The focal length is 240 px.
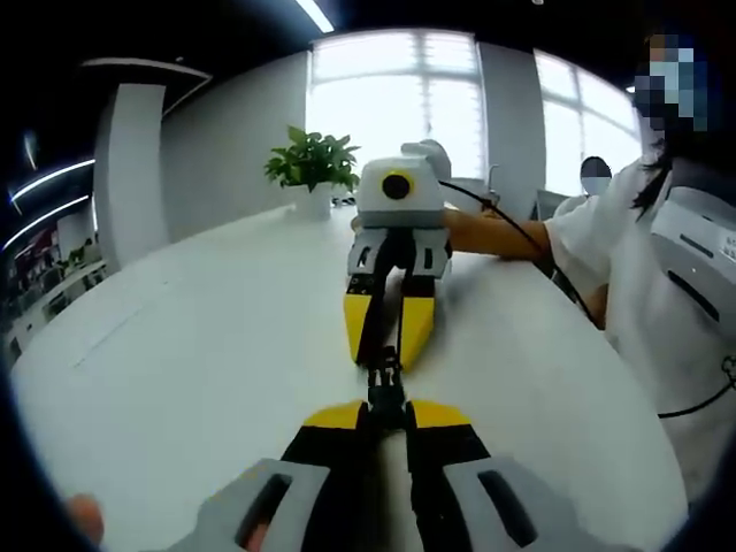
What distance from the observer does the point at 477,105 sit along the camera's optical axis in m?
1.709

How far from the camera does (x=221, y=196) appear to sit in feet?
6.860

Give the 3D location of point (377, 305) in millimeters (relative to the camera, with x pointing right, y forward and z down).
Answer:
(-1, 181, 12)

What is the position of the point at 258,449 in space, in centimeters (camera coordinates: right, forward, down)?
(-6.4, 9.7, 8.4)

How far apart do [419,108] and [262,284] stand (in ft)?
7.654

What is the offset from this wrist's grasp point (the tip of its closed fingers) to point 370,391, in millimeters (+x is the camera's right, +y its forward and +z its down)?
(-2, 8, 8)

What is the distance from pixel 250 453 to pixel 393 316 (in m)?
0.160

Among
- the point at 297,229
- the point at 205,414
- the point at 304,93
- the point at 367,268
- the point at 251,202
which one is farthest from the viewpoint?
the point at 251,202

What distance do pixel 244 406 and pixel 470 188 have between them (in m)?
2.418

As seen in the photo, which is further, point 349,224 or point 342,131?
point 342,131

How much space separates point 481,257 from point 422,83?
232.9 cm

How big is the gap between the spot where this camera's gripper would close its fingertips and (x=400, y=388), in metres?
0.020

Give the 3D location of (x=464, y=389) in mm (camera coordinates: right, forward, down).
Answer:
(53, 136, 62)

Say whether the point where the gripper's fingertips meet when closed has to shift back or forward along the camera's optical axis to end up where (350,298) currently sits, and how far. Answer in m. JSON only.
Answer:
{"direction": "forward", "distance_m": 0.053}

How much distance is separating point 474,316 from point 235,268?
1.204 feet

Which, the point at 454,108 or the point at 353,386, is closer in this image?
the point at 353,386

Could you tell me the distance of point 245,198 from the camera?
2.115 meters

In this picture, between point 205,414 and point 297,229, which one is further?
point 297,229

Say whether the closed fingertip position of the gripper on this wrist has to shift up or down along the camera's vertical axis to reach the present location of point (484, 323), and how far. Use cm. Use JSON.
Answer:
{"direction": "up", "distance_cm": 2.1}

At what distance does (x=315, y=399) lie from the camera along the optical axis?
13.3cm

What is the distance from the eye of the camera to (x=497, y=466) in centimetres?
5.0

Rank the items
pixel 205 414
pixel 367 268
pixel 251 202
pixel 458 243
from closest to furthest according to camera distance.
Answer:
1. pixel 205 414
2. pixel 367 268
3. pixel 458 243
4. pixel 251 202

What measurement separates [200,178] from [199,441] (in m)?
2.992

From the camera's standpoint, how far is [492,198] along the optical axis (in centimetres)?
177.5

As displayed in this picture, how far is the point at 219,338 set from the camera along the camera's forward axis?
185 mm

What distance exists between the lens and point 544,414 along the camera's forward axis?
10.6 centimetres

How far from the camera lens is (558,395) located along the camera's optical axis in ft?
0.380
